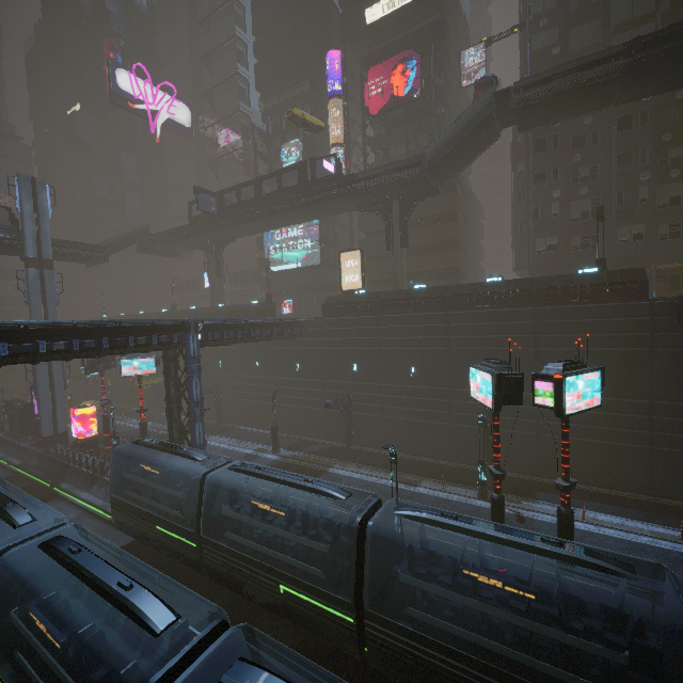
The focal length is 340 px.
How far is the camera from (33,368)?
34.1 metres

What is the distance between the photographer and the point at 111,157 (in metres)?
71.7

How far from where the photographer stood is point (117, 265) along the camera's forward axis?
79875 millimetres

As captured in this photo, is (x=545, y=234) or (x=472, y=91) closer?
(x=545, y=234)

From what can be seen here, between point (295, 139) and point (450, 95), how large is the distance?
19237mm

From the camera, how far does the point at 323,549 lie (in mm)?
12211

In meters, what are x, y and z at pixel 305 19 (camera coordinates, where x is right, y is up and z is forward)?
(-4.58, 41.19, 43.72)

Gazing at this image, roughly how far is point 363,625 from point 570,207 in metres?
35.9

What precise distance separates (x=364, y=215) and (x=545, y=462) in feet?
104

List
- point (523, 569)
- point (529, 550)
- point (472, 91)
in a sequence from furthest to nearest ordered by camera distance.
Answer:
point (472, 91) → point (523, 569) → point (529, 550)

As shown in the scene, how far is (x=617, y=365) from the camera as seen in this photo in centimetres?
2153

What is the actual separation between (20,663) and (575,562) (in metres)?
15.3

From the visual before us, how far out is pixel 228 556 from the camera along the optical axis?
14.6m

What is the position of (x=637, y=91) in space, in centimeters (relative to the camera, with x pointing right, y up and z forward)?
(1999, 1689, 2305)

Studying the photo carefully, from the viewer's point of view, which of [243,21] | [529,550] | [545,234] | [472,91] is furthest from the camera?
[472,91]

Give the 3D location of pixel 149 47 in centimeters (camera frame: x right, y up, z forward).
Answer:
(-4039, 6199, 7200)

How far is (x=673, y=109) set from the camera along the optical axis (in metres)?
27.4

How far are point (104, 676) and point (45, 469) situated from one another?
106 feet

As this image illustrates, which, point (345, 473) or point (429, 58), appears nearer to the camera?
point (345, 473)

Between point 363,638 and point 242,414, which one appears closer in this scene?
point 363,638

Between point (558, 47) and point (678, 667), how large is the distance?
41167mm

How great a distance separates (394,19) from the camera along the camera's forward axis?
126 feet

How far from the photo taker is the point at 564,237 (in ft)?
100
